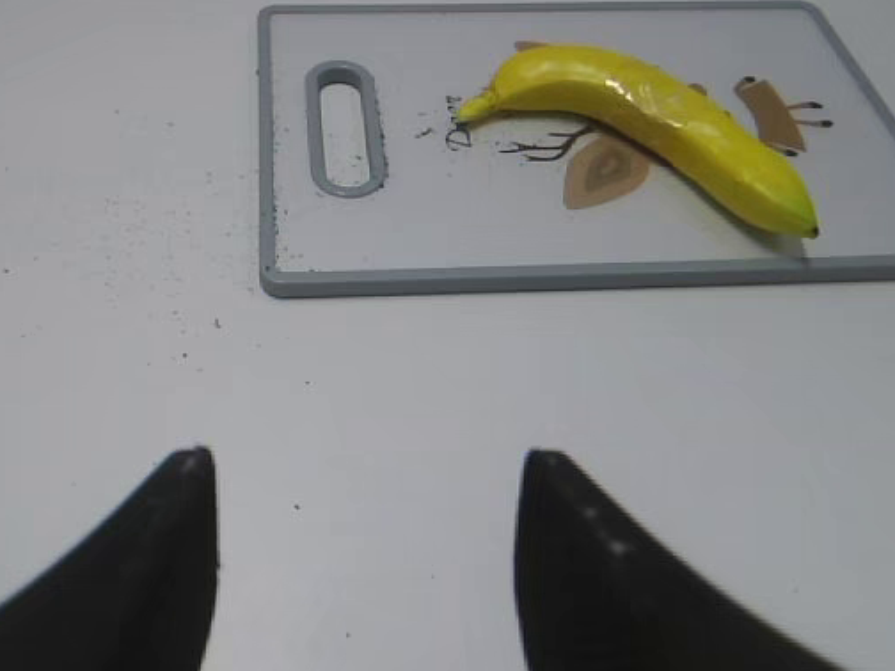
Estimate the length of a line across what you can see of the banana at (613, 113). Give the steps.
Physical span ≈ 16.3 cm
Edges: (498, 73), (801, 180)
Apparent span = √((801 - 498)² + (180 - 73)²) = 321 px
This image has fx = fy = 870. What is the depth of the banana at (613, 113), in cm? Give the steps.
Distance from the camera = focal length · physical span / apparent span = 870 · 16.3 / 321 = 44.2 cm
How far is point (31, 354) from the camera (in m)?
0.403
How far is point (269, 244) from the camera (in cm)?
43.9
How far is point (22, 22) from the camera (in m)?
0.563
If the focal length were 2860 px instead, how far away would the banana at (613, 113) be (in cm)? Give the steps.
Distance from the camera = focal length · physical span / apparent span = 2860 · 16.3 / 321 = 145.2 cm
